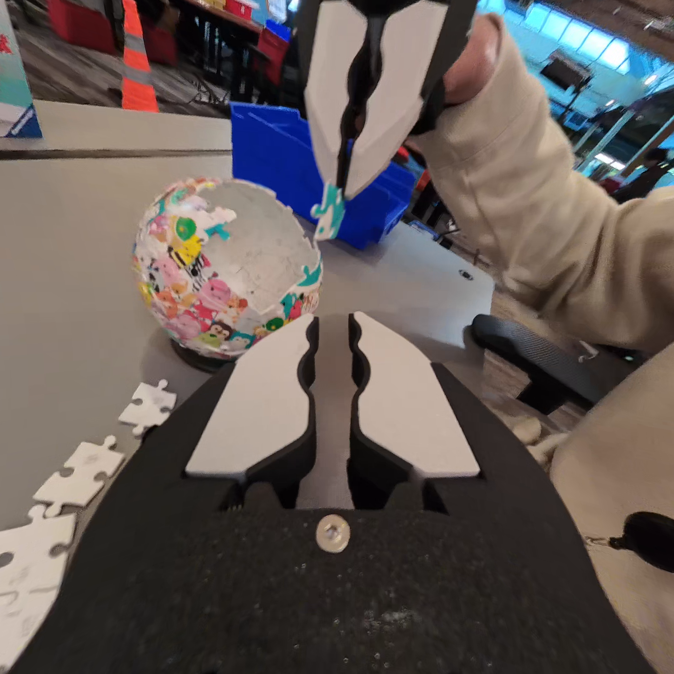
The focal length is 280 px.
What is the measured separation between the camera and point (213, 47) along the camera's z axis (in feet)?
12.889

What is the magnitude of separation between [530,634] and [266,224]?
18.8cm

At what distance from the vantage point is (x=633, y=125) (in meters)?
4.795

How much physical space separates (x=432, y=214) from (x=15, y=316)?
8.505 ft

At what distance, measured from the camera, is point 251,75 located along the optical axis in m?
2.426

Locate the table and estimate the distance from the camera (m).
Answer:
[73,255], 0.256 m

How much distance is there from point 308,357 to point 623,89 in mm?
7856

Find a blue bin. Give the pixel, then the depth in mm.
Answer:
(277, 160), 438 mm

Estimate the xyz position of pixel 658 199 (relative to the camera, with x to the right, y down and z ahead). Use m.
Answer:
(0.309, -0.133, 0.273)

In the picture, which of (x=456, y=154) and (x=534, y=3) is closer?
(x=456, y=154)

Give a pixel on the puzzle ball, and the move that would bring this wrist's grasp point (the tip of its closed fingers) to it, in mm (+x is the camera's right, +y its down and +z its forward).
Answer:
(226,270), offset (-59, -27, 11)

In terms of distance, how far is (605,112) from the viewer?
4845 mm

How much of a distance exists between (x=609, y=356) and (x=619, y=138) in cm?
524.7

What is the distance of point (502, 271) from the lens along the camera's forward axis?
0.345m

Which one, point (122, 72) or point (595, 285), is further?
point (122, 72)

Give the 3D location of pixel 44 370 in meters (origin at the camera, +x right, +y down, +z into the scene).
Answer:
(-0.192, 0.022, 0.185)

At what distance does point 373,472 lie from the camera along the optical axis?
0.234 feet

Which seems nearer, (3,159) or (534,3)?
(3,159)

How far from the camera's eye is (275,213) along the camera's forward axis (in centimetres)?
18.2

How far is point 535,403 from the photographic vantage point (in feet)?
1.469
